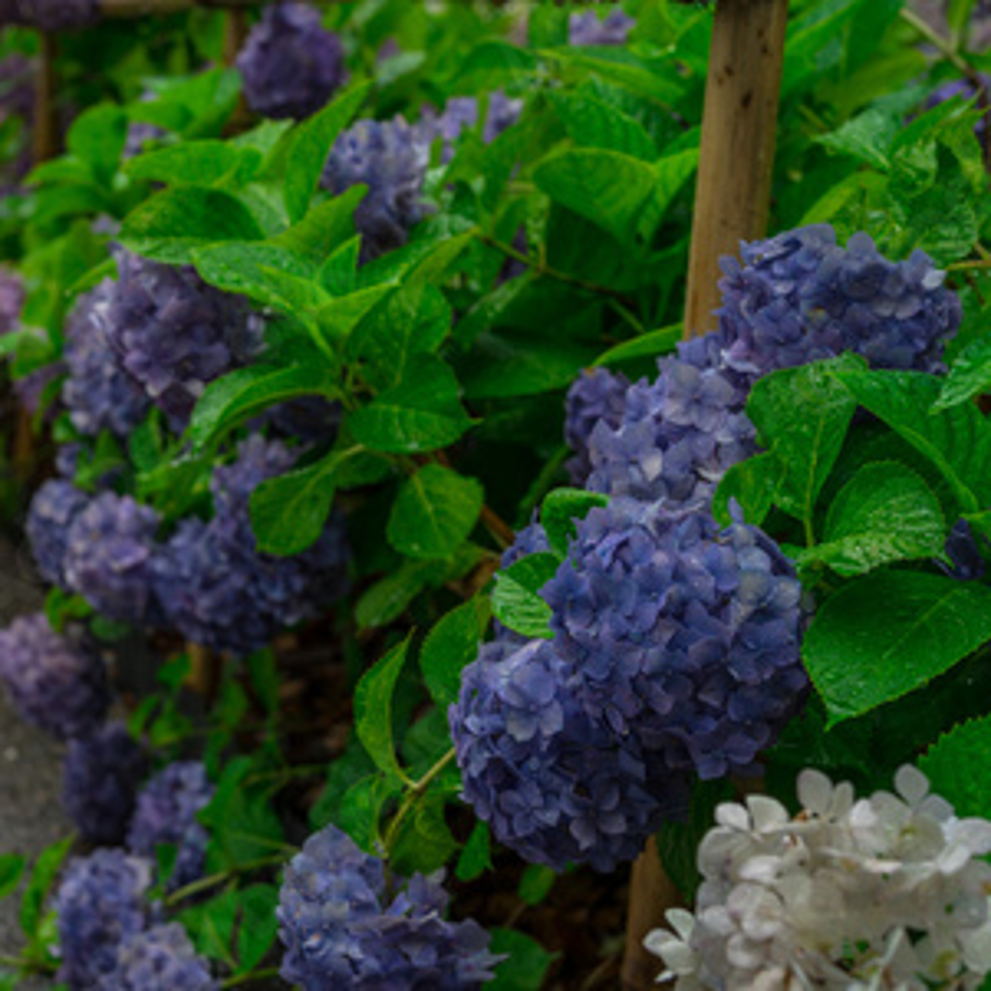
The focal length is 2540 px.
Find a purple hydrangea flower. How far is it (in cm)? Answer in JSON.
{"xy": [834, 304], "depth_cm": 158.6}
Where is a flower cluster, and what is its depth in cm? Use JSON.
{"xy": [630, 683], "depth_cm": 145.2}
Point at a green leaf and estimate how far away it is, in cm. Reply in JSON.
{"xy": [893, 637], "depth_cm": 146.3}
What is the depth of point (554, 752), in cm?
150.9
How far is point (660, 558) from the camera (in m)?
1.449
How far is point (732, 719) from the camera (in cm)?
146.8
